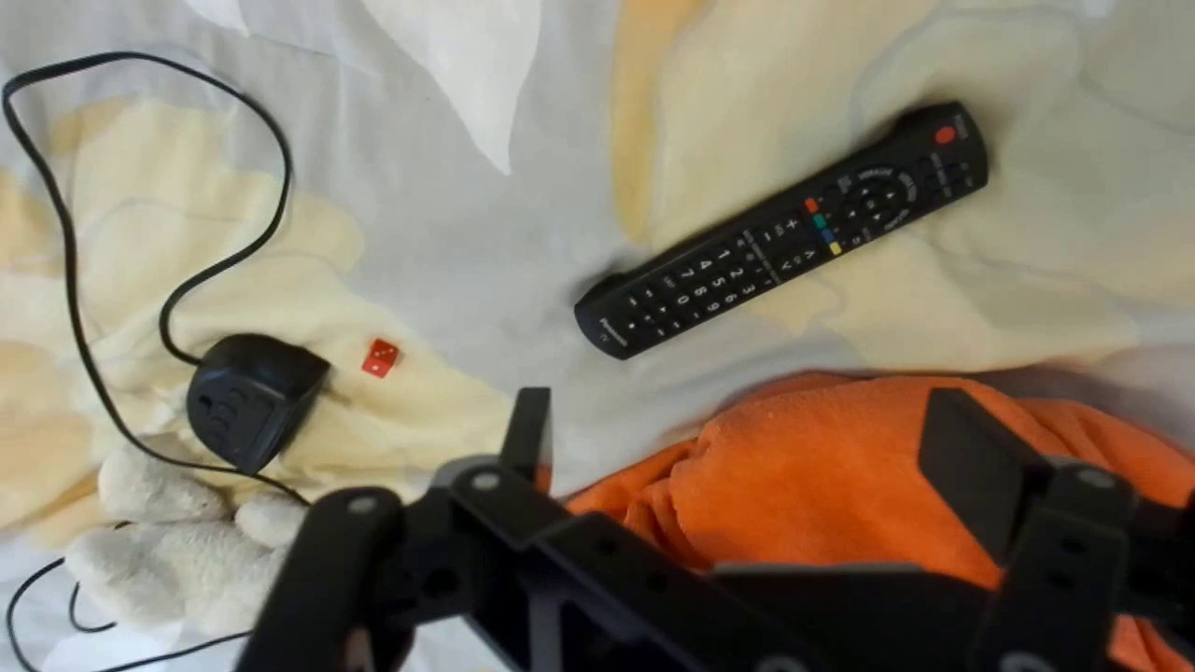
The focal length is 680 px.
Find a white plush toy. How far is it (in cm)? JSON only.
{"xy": [177, 570], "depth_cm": 47.5}
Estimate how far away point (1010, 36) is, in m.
0.288
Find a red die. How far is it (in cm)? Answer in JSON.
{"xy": [380, 357], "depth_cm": 40.7}
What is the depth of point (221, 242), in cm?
39.4
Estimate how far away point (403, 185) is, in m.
0.362
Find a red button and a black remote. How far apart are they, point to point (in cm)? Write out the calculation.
Red button: at (946, 134), depth ≈ 30.1 cm
Black remote: at (782, 232), depth ≈ 33.4 cm
Offset in the image plane ≈ 7.3 cm
Depth offset = 33.4 − 30.1 = 3.3 cm
Total distance = √(offset in the image plane² + depth offset²) = √(7.3² + 3.3²) = 8.0 cm
